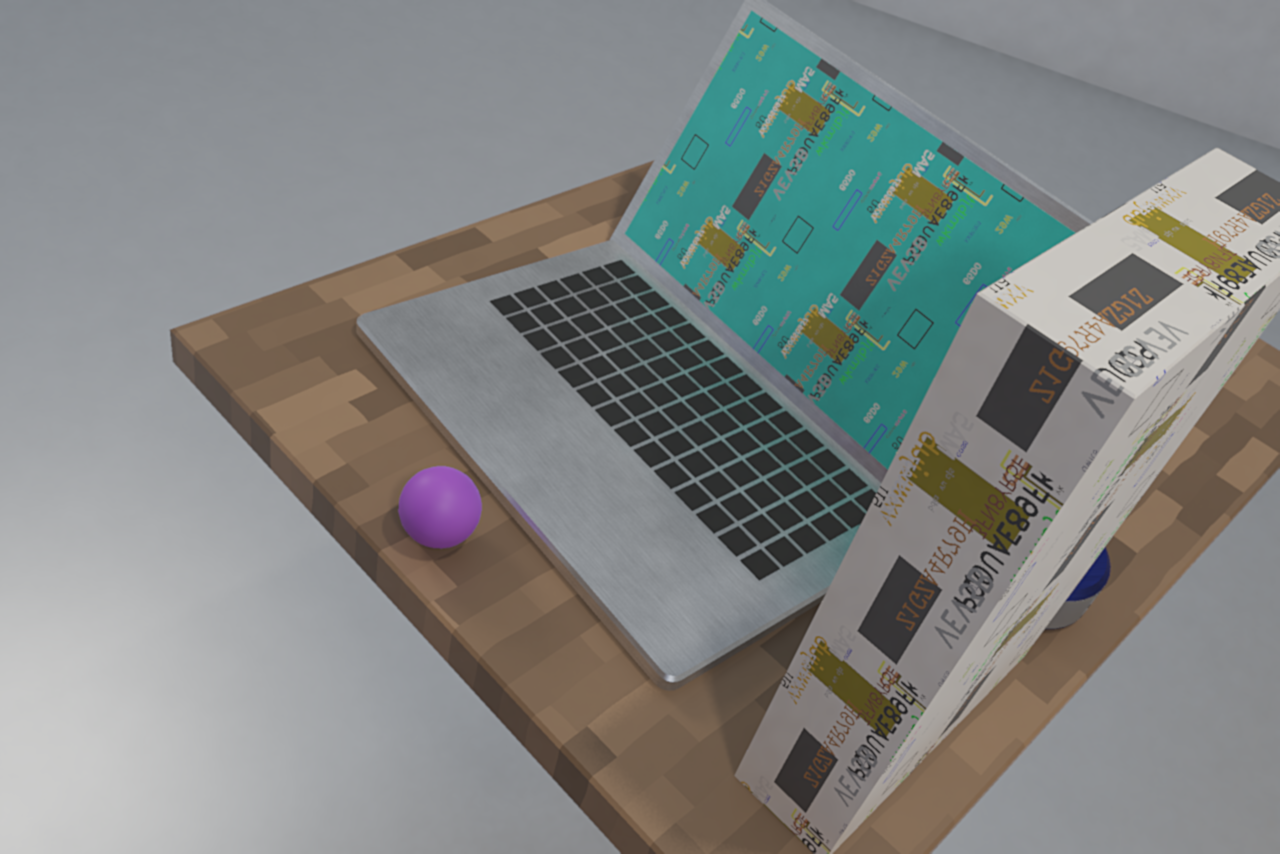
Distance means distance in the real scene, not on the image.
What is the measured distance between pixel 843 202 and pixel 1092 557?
10.64 inches

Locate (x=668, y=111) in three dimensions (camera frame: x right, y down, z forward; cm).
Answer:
(6.2, -68.9, 253.6)

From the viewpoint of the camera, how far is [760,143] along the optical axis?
0.755 m

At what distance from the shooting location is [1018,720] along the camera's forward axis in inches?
24.12

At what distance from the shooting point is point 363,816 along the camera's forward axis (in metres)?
1.261

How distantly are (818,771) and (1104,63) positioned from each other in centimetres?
303.4

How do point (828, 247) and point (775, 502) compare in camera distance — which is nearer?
point (775, 502)

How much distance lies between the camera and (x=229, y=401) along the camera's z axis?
2.209 ft

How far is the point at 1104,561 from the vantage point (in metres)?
0.662

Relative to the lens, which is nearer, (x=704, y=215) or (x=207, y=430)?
(x=704, y=215)

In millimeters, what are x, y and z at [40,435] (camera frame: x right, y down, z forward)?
(-798, 11, 1545)

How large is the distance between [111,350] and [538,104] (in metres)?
1.098

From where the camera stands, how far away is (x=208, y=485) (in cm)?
154.2

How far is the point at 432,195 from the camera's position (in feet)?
6.976

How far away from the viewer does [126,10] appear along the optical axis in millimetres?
2378

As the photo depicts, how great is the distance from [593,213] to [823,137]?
0.694 feet

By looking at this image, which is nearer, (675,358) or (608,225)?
(675,358)

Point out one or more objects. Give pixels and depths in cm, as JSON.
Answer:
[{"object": "laptop", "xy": [726, 345], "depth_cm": 77.2}]
